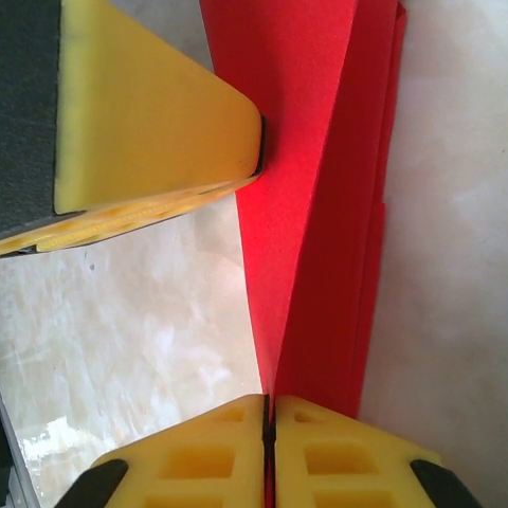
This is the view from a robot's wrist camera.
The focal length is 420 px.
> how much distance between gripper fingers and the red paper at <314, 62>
Looks like 8 cm.
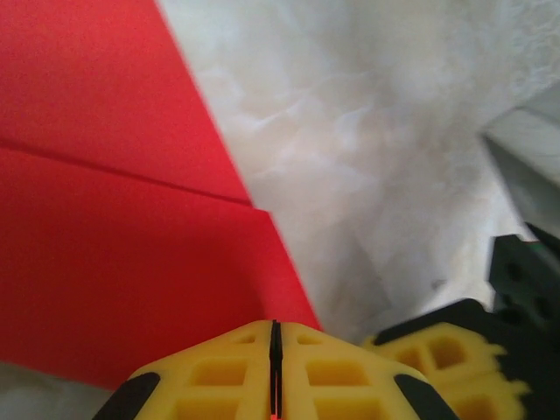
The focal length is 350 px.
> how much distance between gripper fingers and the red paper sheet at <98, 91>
Looks like 7 cm.
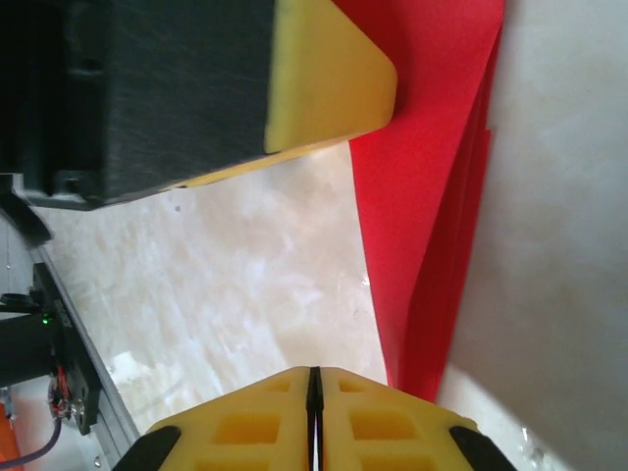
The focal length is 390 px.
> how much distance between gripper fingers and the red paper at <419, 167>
Looks like 6 cm.
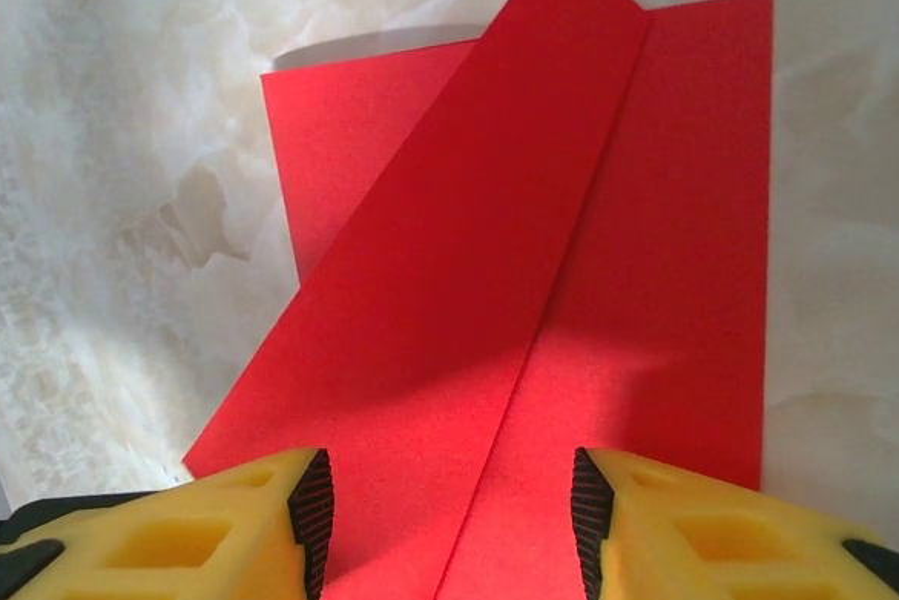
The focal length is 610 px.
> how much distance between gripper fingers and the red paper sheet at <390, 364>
Looks like 3 cm.
